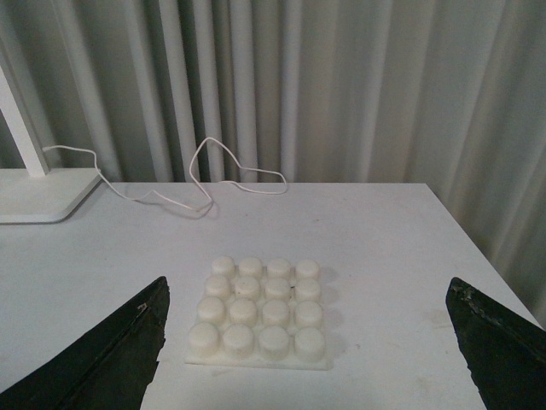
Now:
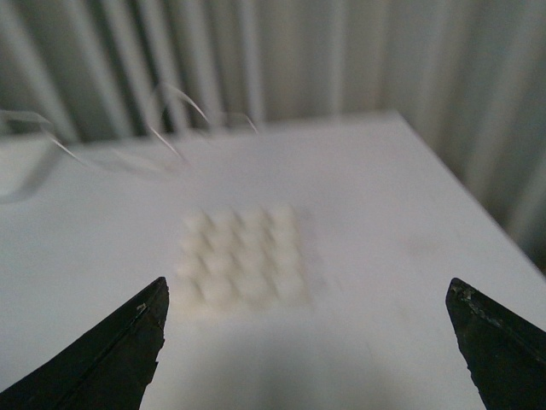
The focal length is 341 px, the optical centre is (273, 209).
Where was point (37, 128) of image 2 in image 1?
[87, 163]
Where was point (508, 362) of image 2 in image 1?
on the gripper
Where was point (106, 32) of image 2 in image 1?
[162, 84]
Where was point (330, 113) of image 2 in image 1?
[359, 174]
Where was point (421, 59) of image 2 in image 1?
[452, 133]
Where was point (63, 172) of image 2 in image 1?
[102, 204]
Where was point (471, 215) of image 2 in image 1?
[498, 291]
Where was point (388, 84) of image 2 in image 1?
[418, 153]
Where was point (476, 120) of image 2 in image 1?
[504, 195]
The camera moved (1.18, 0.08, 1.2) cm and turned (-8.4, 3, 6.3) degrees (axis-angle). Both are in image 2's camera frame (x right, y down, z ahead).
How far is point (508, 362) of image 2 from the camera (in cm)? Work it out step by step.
Match in image 1: it moves with the camera, so can't triangulate
Depth by eye: about 7.6 cm
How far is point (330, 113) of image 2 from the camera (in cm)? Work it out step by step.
Match in image 1: (359, 174)
Lens distortion: small
Corrected for the turn = (359, 174) rotated by (8.4, -3, -6.3) degrees = (335, 115)
Shift in x = 335 - 330 = 5 px, too small to triangulate
Depth by eye: about 59.7 cm
